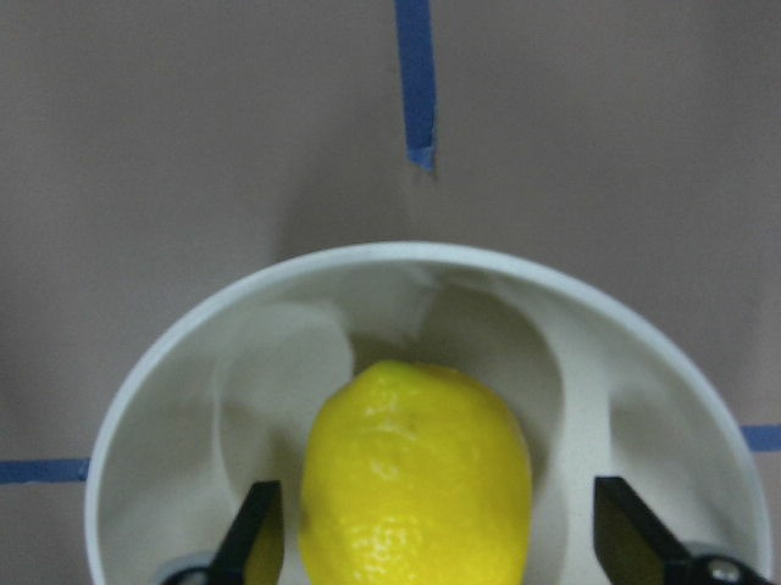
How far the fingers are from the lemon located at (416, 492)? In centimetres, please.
3.2 centimetres.
